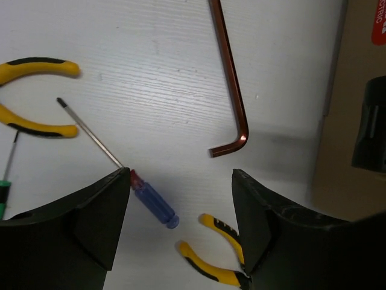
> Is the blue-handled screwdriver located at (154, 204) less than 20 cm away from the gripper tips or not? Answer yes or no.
Yes
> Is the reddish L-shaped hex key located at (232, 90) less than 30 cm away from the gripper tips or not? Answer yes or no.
Yes
